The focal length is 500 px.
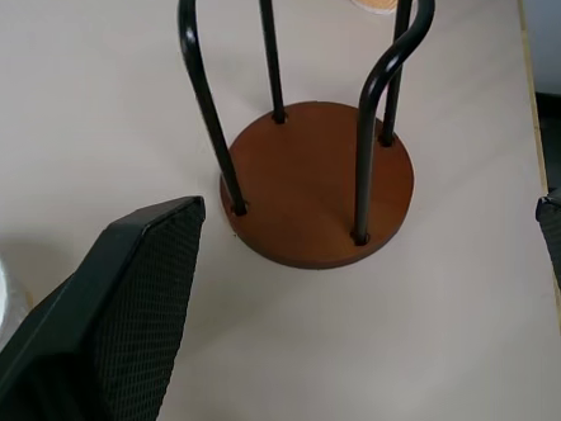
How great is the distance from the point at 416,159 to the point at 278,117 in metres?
0.08

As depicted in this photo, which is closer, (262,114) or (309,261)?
(309,261)

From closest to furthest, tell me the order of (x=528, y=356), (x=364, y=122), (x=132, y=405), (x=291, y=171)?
(x=132, y=405) → (x=364, y=122) → (x=528, y=356) → (x=291, y=171)

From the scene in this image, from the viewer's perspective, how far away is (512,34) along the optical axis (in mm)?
321

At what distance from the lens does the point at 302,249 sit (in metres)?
0.25

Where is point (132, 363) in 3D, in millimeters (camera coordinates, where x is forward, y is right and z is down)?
(72, -20, 21)

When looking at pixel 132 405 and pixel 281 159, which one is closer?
pixel 132 405

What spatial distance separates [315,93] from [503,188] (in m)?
0.12

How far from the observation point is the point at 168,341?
3.36 inches

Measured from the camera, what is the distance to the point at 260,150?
0.28m

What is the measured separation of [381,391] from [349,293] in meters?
0.05

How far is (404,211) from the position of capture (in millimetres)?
254

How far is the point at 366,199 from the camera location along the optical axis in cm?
21.4

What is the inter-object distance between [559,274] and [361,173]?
11.0 centimetres

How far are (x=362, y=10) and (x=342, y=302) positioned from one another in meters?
0.21

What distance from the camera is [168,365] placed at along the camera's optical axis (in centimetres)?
8.6

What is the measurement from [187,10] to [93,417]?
13.9 cm

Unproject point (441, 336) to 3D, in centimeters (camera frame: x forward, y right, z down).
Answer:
(23.2, 7.5, 5.9)

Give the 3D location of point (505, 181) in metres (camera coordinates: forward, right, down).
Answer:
(0.267, 0.124, -0.016)

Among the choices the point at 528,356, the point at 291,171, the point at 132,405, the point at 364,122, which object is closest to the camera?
the point at 132,405

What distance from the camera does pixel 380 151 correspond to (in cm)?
27.5

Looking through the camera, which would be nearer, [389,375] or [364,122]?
[364,122]

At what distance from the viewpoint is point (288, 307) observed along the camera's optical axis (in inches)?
9.65
